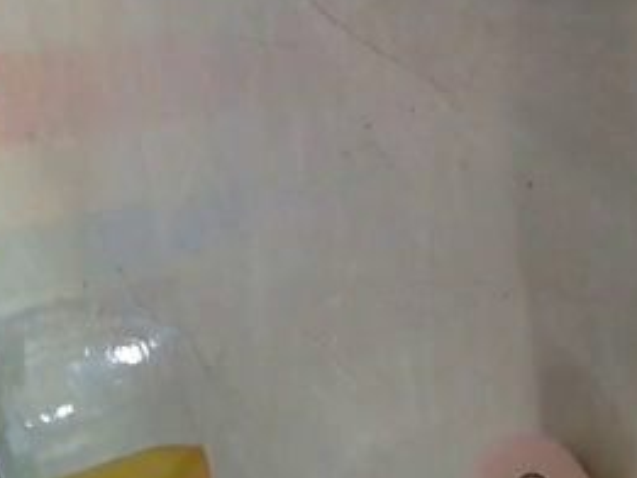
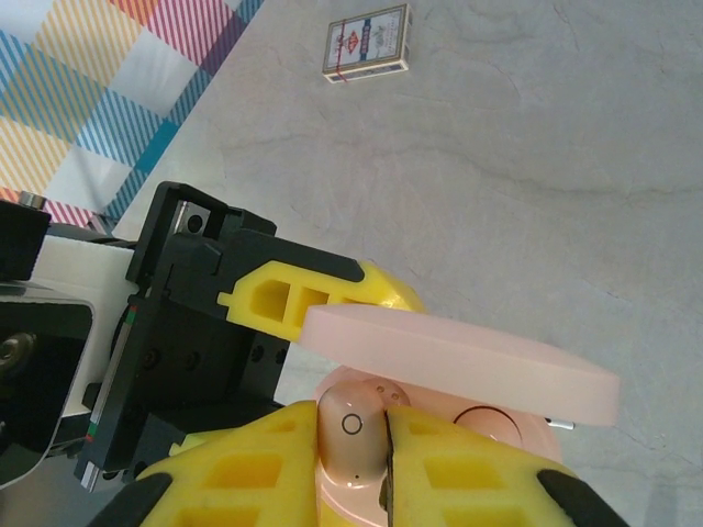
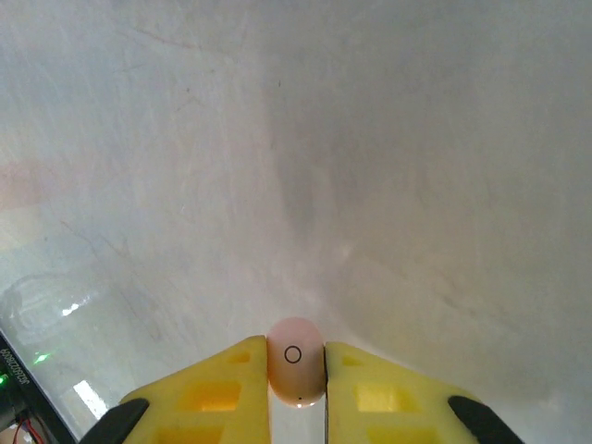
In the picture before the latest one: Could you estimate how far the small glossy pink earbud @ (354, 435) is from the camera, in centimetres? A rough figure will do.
Around 8cm.

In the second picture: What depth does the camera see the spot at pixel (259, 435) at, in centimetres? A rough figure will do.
7cm from the camera.

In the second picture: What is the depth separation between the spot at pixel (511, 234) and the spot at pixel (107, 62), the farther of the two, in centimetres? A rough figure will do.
The spot at pixel (107, 62) is farther by 17cm.

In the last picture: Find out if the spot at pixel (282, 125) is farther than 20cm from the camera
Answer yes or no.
no

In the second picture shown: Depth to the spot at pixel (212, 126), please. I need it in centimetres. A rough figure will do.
It's roughly 54cm from the lens.

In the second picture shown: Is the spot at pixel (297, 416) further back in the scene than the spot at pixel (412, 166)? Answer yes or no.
no

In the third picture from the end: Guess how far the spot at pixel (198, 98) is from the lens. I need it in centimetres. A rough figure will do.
Its depth is about 19cm.

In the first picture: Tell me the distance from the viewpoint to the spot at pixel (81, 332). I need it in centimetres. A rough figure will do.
Somewhere near 30cm.

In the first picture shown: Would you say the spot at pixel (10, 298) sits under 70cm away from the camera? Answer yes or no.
yes

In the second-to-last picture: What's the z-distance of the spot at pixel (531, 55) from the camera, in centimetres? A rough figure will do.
The spot at pixel (531, 55) sits about 36cm away.

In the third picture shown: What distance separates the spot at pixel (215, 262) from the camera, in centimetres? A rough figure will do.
It's about 13cm away.

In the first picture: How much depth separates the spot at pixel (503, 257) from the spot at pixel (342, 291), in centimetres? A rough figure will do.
By about 4cm.

